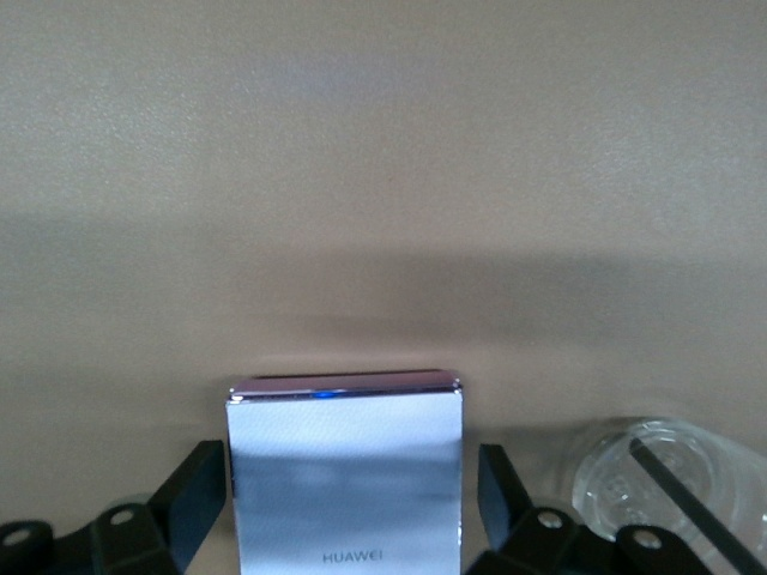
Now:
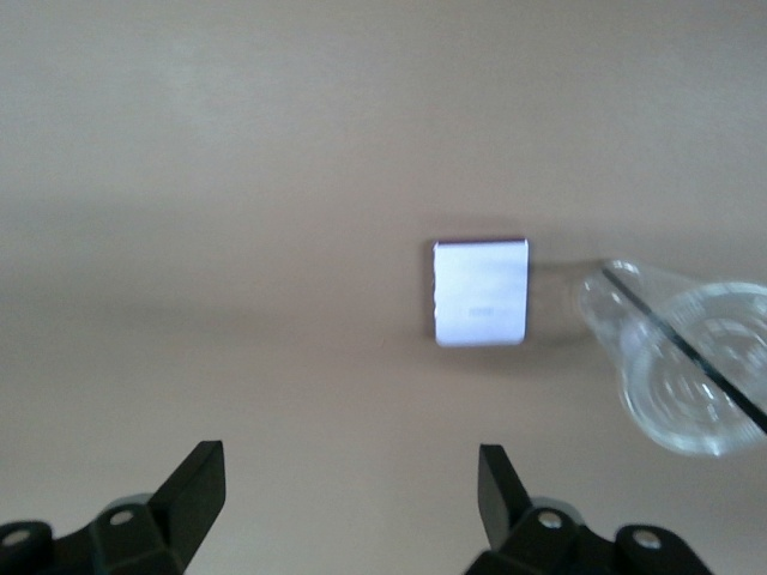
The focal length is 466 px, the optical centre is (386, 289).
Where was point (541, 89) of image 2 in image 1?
[485, 36]
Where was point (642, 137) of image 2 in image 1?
[711, 159]
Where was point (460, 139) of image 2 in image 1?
[296, 148]
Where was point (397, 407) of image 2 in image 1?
out of view
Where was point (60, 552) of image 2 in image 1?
on the gripper
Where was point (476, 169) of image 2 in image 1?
[337, 221]
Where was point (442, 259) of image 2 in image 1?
[256, 438]
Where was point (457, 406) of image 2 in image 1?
out of view
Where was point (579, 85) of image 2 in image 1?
[573, 33]
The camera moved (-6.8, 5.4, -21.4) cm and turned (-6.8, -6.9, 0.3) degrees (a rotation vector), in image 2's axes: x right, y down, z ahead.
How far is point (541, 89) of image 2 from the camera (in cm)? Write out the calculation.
Same point in image 1: (485, 36)
Lens distortion: small
With the camera's turn undone = (485, 36) rotated by (6.8, 6.9, -0.3) degrees = (554, -53)
Parallax in y = -53 - 89 = -142 px
Pixels from centre = -53 - 289 = -342 px
Depth = (focal length · move down - pixels from centre · move ahead) / parallax = (466 · 5.4 - (-342) · (-21.4)) / (-142) = (2516.4 - 7318.8) / (-142) = -4802.4 / (-142) = 33.8 cm
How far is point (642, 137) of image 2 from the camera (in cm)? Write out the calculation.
Same point in image 1: (711, 159)
Lens distortion: small
With the camera's turn undone = (711, 159) rotated by (6.8, 6.9, -0.3) degrees = (820, 78)
Parallax in x = 820 - 642 = 178 px
Pixels from centre = 820 - 386 = 434 px
Depth = (focal length · move right - pixels from centre · move ahead) / parallax = (466 · (-6.8) - 434 · (-21.4)) / 178 = (-3168.8 - (-9287.6)) / 178 = 6118.8 / 178 = 34.4 cm
